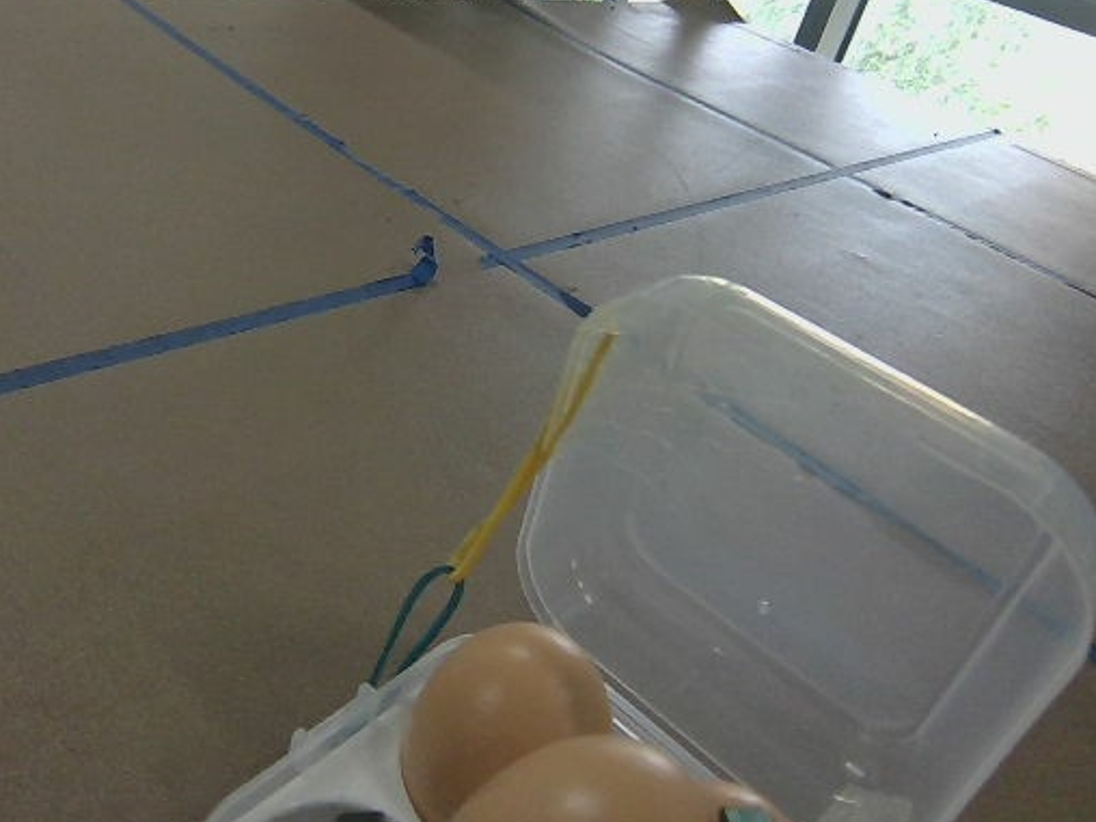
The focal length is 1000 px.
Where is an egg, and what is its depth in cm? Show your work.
Location: (516, 689)
Opposite edges: (401, 764), (586, 656)
Size in the image = sqrt((586 - 401)^2 + (764 - 656)^2) = 214 px
True size ≈ 4.2 cm
Depth = focal length * true size / size in the image = 1000 * 4.2 / 214 = 19.6 cm
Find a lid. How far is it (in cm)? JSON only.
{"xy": [823, 570], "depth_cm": 20.8}
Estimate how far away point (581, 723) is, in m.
0.20
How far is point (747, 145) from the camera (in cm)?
79.6
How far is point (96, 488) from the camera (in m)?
0.30
